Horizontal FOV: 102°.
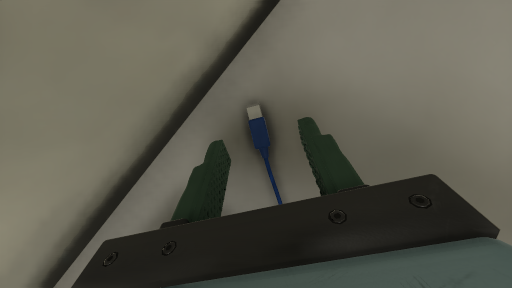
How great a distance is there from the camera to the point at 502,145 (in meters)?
0.18

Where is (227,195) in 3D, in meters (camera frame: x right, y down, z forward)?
(-0.029, 0.053, 0.213)

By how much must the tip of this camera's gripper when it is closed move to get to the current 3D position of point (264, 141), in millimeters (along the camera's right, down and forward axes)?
(3, 0, 37)

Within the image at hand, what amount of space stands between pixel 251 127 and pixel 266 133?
0.58 inches

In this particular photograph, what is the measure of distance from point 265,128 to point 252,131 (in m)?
0.01

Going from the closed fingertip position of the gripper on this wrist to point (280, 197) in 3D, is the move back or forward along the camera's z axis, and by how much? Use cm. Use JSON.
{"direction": "forward", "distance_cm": 5.2}

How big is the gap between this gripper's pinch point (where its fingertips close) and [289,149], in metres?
0.06

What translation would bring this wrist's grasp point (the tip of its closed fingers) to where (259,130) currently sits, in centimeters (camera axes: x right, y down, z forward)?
(-0.2, -1.0, 3.6)

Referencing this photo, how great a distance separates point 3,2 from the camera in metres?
0.06

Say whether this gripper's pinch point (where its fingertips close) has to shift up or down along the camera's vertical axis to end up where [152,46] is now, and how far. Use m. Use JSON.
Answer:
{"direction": "up", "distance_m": 0.056}

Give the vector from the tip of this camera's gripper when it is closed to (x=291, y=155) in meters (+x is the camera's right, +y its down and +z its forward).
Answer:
(0.030, 0.013, 0.048)

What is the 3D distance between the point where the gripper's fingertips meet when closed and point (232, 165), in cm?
6.7

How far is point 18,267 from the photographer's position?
182 millimetres

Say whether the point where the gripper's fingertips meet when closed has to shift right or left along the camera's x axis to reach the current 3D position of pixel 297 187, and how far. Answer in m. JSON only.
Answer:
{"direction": "right", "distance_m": 0.036}

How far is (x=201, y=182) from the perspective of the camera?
0.11 m

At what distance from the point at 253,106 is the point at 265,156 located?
0.156 feet

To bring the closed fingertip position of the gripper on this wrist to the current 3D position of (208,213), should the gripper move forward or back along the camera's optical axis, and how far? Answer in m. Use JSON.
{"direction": "back", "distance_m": 0.054}

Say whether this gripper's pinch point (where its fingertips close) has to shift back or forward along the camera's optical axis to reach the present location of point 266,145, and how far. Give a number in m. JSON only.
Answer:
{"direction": "forward", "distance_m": 0.037}

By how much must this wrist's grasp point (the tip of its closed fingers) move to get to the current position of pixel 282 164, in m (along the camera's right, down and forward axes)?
(0.021, 0.022, 0.050)

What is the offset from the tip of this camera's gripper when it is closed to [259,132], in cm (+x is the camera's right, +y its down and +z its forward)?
(-0.2, -0.8, 3.6)
